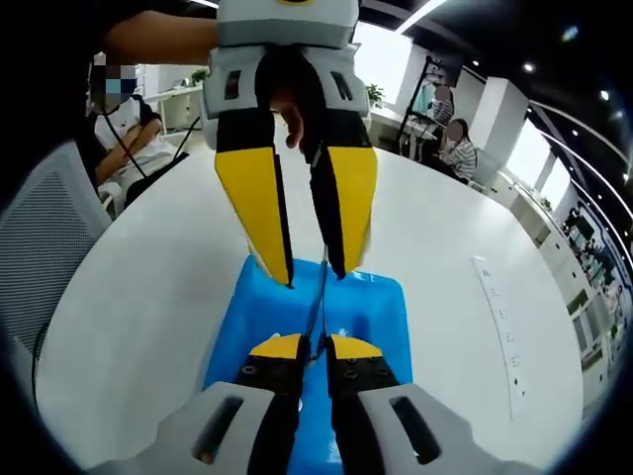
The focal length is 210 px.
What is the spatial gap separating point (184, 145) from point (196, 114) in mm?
2501

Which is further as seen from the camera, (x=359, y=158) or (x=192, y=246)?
(x=192, y=246)

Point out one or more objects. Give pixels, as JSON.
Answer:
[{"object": "thin tweezers", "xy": [320, 288]}]

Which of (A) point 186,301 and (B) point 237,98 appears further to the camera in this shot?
(A) point 186,301

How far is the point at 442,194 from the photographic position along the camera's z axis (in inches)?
18.79

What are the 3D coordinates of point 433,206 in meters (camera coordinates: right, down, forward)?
(0.255, -0.079, 0.405)

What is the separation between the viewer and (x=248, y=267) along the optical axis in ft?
0.47

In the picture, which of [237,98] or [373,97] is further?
[373,97]

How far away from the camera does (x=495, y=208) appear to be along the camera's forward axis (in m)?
0.58

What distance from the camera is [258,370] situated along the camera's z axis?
0.07 m

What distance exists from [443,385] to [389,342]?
0.10 meters

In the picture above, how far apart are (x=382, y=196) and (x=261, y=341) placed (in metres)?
0.32

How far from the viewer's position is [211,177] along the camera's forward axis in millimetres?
307

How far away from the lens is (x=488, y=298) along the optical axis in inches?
9.39

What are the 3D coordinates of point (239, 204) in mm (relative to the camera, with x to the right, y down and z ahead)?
(-25, -12, 64)

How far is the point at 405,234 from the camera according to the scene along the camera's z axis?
30.2 centimetres

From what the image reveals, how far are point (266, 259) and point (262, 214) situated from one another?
0.59 inches

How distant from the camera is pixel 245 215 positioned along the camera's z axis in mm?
65
